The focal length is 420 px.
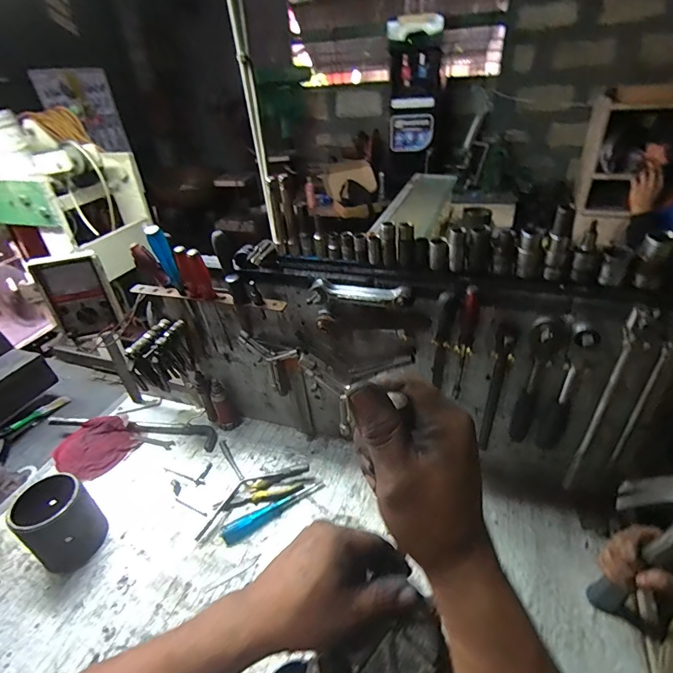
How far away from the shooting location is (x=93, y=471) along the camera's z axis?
87.8cm

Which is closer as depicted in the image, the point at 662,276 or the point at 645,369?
the point at 645,369

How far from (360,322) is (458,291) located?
6.80 inches

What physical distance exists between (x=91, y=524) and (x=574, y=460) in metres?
0.809

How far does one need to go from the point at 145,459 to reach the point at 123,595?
0.285 m

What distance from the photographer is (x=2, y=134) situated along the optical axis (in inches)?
46.13

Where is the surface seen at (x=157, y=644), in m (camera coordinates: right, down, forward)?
(-0.148, 0.254, 0.340)

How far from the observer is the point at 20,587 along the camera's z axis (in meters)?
0.691

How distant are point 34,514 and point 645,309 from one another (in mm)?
939

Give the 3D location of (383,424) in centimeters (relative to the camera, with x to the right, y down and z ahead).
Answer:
(2.8, 5.2, 24.7)

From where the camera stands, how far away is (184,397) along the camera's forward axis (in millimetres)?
1037

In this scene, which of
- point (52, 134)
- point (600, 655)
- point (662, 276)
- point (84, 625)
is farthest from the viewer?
point (662, 276)

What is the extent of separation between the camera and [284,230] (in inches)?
26.32

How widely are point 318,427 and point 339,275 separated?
374 mm

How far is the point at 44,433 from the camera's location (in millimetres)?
1006

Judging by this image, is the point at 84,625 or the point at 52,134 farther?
the point at 52,134

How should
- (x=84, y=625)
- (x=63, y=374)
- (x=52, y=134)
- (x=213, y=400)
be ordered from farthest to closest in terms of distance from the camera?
(x=52, y=134), (x=63, y=374), (x=213, y=400), (x=84, y=625)

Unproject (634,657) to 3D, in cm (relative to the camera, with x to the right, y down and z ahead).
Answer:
(39.3, 42.3, 55.1)

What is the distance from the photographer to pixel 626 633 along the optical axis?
578 millimetres

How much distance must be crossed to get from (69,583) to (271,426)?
0.449 metres

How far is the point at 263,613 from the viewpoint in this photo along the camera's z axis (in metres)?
0.325

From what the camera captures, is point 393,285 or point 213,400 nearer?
point 393,285

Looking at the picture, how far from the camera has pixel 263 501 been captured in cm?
78.3
